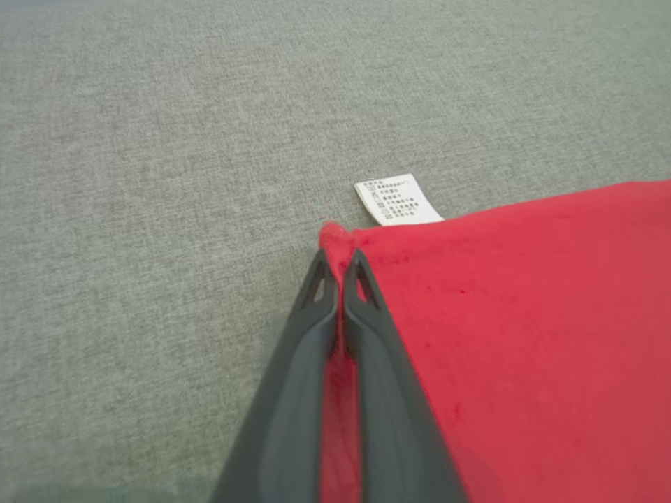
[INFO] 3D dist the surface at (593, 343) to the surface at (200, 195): 16 centimeters.
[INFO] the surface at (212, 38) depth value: 16 centimeters.
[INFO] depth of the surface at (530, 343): 12 centimeters.
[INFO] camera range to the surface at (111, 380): 10 centimeters.
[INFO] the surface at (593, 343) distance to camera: 13 centimeters.
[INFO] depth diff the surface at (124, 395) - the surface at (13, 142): -2 centimeters.
